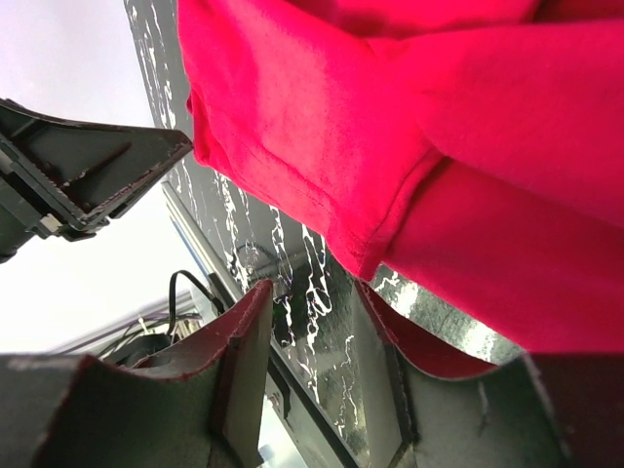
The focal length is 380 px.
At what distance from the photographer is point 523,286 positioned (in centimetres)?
10.5

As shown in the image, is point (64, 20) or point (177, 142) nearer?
point (177, 142)

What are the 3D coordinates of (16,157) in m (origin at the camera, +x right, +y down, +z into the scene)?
(-0.168, -0.045, 0.211)

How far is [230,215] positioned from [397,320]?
0.906ft

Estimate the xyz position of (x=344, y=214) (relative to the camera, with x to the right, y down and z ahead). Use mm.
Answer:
(11, -9, 145)

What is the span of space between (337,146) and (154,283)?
68.6cm

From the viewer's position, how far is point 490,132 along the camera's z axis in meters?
0.09

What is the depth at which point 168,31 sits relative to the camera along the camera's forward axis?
316 millimetres

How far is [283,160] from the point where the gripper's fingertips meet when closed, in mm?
61

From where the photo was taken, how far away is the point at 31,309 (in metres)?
0.62

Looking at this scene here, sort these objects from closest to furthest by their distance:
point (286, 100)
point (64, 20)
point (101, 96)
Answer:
1. point (286, 100)
2. point (64, 20)
3. point (101, 96)

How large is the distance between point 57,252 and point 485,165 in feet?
2.18

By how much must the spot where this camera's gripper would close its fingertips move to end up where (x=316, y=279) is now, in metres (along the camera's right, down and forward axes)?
(0.002, 0.007, 0.094)

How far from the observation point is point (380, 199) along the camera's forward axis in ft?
0.41

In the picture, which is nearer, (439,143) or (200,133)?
(439,143)

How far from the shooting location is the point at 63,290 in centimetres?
63.0

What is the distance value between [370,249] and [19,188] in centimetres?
21.3

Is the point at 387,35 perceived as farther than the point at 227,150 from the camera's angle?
No

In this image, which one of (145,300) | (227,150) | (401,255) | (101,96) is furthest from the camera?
(145,300)

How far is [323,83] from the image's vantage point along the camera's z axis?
12.7 centimetres

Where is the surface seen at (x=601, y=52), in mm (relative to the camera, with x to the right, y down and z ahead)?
(52, -34, 69)

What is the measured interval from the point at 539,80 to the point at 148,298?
2.572 ft

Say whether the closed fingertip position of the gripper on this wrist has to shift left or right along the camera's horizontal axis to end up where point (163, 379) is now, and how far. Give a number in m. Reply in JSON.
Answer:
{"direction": "left", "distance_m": 0.016}

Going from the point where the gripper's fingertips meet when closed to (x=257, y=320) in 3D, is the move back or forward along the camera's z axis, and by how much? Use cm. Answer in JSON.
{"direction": "back", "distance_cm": 4.0}

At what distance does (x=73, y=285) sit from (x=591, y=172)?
733 millimetres

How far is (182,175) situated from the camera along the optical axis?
470mm

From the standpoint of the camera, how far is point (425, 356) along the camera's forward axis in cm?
7.6
